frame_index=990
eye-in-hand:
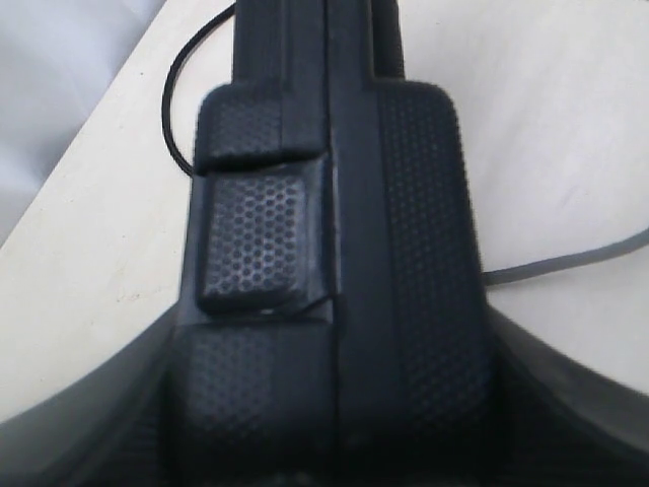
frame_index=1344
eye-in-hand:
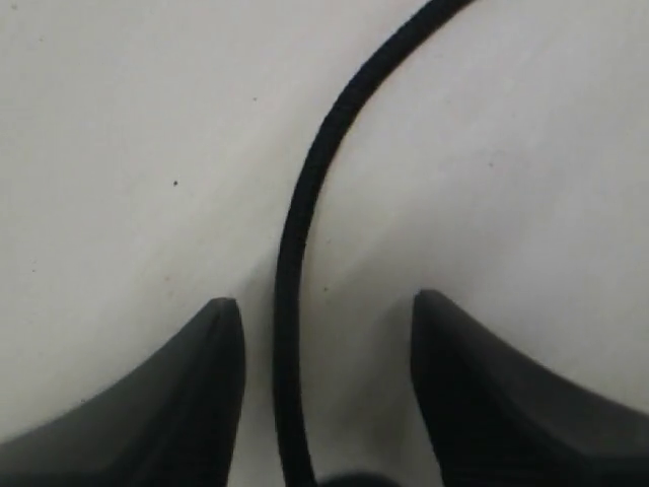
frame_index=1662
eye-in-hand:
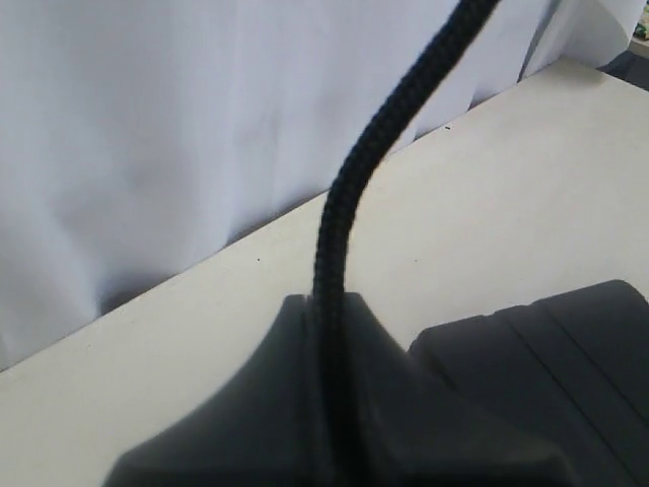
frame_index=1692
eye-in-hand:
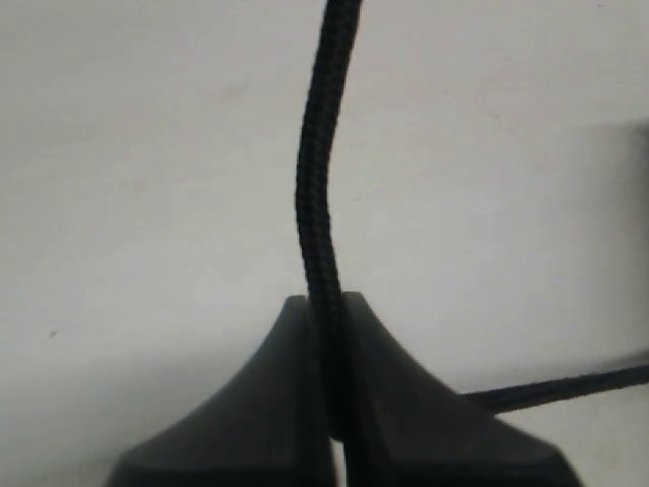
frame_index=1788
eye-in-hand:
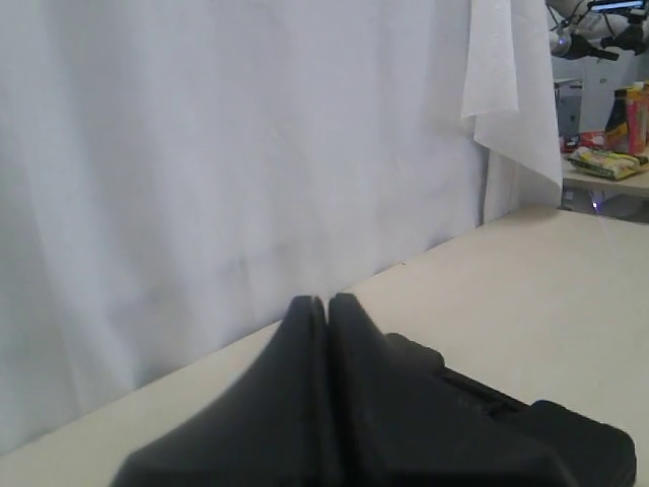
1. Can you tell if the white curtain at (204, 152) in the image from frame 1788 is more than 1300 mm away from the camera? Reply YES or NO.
NO
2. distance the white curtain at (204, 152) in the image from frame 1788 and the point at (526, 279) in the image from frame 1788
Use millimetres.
534 mm
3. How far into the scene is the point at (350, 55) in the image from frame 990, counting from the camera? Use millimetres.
113 mm
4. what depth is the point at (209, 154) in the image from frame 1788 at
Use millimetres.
632 mm
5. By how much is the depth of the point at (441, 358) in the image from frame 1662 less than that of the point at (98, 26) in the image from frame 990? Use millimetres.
110 mm
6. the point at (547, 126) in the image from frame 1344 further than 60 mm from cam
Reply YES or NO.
YES
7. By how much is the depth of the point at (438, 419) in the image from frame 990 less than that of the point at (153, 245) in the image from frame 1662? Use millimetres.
293 mm
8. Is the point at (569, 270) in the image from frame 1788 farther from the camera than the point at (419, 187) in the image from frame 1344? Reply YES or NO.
YES
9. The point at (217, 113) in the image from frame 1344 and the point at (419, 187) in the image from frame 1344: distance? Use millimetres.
64 mm
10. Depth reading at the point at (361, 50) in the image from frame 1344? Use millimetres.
146 mm
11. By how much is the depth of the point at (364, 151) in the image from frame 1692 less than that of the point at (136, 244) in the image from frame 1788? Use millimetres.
273 mm
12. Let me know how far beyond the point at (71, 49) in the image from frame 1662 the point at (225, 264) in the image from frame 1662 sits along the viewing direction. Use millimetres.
198 mm
